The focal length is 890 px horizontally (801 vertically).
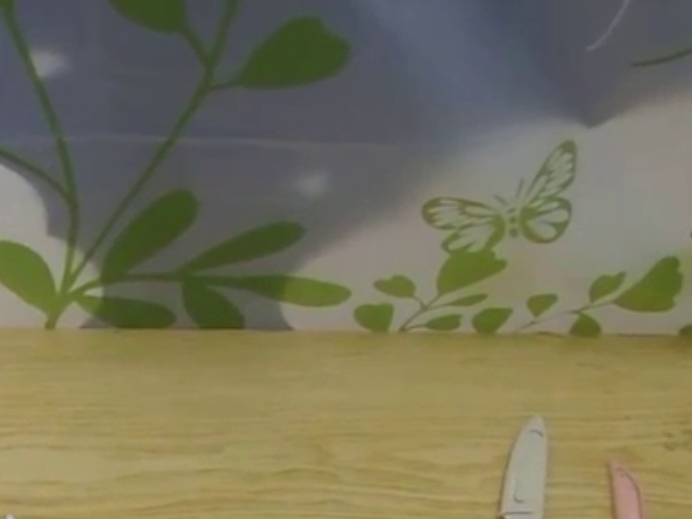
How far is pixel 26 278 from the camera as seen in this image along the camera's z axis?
0.638m

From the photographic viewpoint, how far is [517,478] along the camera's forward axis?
25.18 inches

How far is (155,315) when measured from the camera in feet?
2.312

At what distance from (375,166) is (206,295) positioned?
0.554 feet

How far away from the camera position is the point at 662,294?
2.523 feet

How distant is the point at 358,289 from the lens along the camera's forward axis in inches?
27.77

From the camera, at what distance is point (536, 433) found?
0.681 metres

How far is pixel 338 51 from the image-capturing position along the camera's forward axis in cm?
55.1

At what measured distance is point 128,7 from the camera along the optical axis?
0.498 metres

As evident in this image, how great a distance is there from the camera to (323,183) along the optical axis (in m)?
0.627

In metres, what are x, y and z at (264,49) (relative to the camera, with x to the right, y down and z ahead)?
(-0.049, -0.133, 0.537)

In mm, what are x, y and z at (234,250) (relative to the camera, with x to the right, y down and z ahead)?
(-82, -8, 658)

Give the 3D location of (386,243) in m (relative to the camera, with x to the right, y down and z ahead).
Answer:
(0.027, -0.011, 0.681)
